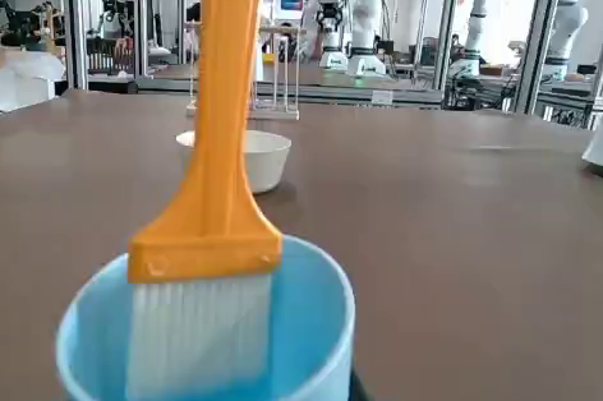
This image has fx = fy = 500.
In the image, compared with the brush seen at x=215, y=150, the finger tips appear lower.
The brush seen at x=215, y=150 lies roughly 79 millimetres from the fingertips.
